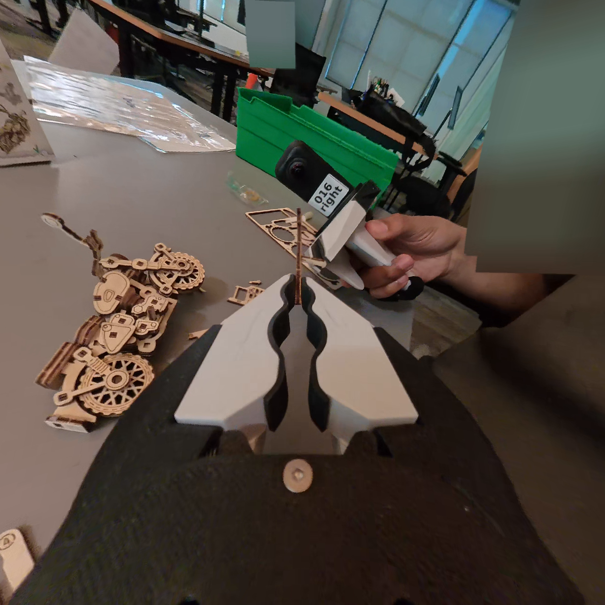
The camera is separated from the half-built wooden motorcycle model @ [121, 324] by 14.6 cm.
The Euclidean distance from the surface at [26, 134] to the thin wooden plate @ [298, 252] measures 31.4 cm.
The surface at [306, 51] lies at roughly 248.4 cm from the camera.
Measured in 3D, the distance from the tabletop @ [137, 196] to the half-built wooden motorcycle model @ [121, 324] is 21.3 cm.
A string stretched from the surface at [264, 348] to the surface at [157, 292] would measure 12.5 cm.
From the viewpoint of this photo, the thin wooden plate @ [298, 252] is 16.2 cm away.
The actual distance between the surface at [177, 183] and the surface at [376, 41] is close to 695.4 cm.
